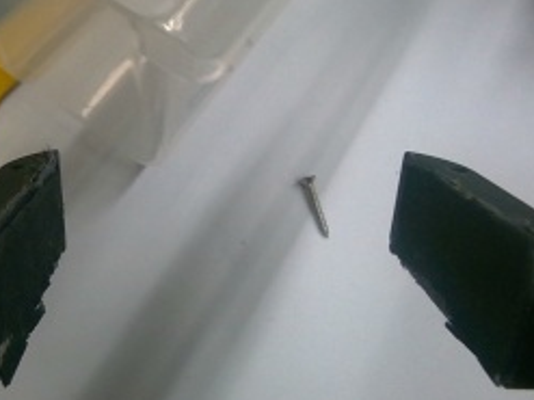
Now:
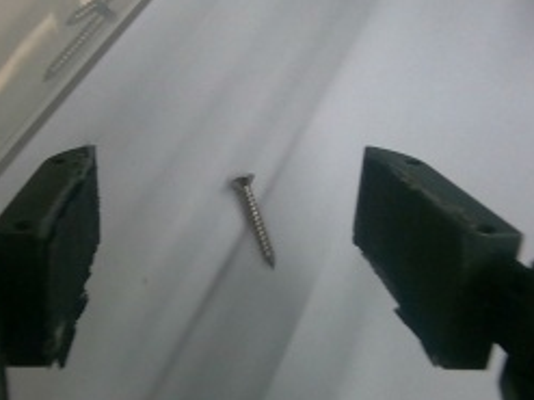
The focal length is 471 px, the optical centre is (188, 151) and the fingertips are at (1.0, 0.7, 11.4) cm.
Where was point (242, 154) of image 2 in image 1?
[306, 162]
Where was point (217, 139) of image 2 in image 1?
[288, 150]
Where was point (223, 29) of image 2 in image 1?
[292, 72]
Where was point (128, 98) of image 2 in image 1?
[228, 119]
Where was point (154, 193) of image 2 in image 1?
[248, 185]
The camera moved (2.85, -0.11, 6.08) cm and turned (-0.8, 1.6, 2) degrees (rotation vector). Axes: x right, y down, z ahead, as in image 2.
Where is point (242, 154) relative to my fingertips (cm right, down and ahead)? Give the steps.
Same point in image 1: (306, 162)
Lens distortion: small
With the camera's turn undone = (306, 162) rotated by (0.8, -1.6, -2) degrees = (292, 152)
Shift in x = 292 - 242 = 50 px
Pixels from centre = 292 - 188 = 104 px
Depth = (focal length * move right - pixels from centre * move ahead) / shift = (471 * 2.85 - 104 * 6.08) / 50 = (1342.35 - 632.32) / 50 = 710.03 / 50 = 14.2 cm
Right of the camera = (x - centre x) * depth / focal length = (242 - 188) * 14.2 / 471 = 1.6 cm
Down from the camera = (y - centre y) * depth / focal length = (154 - 151) * 14.2 / 471 = 0.1 cm
From the fingertips = (right, down, depth) - fingertips = (1.6, 0.1, 14.2) - (1.0, 0.7, 11.4) = (0.6, -0.6, 2.8) cm
Would the fingertips close on that exact spot? no
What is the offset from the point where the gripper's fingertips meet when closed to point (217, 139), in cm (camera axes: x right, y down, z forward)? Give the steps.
Same point in image 1: (288, 150)
Lens distortion: small
With the camera's turn undone = (288, 150) rotated by (0.8, -1.6, -2) degrees = (274, 140)
Shift in x = 274 - 217 = 57 px
Pixels from centre = 274 - 188 = 86 px
Depth = (focal length * move right - pixels from centre * move ahead) / shift = (471 * 2.85 - 86 * 6.08) / 57 = (1342.35 - 522.88) / 57 = 819.47 / 57 = 14.4 cm
Right of the camera = (x - centre x) * depth / focal length = (217 - 188) * 14.4 / 471 = 0.9 cm
Down from the camera = (y - centre y) * depth / focal length = (139 - 151) * 14.4 / 471 = -0.4 cm
From the fingertips = (right, down, depth) - fingertips = (0.9, -0.4, 14.4) - (1.0, 0.7, 11.4) = (-0.1, -1.1, 3.0) cm
Would the fingertips close on that exact spot? no
